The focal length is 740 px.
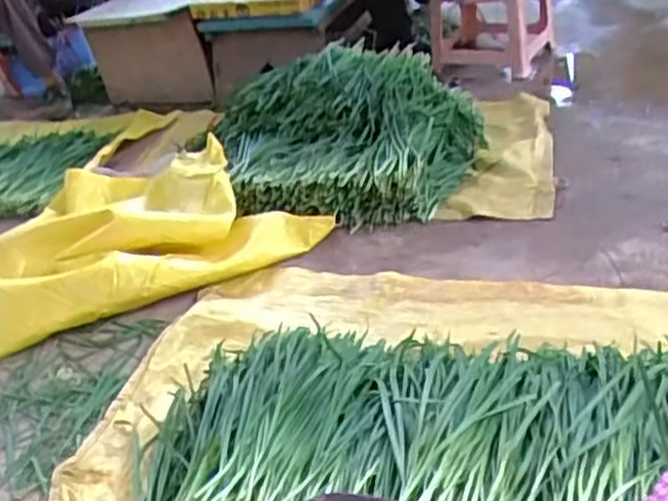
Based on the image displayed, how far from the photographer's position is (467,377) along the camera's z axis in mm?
888

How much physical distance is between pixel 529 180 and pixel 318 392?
30.33 inches

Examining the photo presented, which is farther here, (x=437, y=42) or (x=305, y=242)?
(x=437, y=42)

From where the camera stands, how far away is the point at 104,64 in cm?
207.5

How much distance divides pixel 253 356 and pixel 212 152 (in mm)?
579

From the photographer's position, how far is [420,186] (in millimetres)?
1433

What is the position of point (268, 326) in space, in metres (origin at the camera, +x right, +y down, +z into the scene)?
(-0.106, 0.123, 1.196)

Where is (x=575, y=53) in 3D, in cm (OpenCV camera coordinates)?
(87.4, -71.3, 268.4)

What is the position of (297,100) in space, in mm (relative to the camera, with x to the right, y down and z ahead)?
(-79, -325, 1606)

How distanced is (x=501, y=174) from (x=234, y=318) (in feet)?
2.19

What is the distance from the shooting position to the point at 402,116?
1.58m

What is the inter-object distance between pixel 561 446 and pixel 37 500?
0.65 metres

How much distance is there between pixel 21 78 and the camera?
2.16 metres

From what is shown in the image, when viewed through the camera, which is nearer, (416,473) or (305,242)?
(416,473)

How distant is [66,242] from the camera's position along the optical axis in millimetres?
1300

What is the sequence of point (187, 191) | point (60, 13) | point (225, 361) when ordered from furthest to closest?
point (60, 13) > point (187, 191) > point (225, 361)

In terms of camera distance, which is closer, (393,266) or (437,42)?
(393,266)

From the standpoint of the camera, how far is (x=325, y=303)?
123.3cm

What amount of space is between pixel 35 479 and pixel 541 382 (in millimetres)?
659

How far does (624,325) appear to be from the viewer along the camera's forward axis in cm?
105.5

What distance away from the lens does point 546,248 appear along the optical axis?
1.30 meters

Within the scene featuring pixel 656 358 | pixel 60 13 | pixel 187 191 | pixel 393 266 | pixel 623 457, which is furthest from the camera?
pixel 60 13

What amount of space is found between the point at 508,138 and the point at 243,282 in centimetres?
76.1
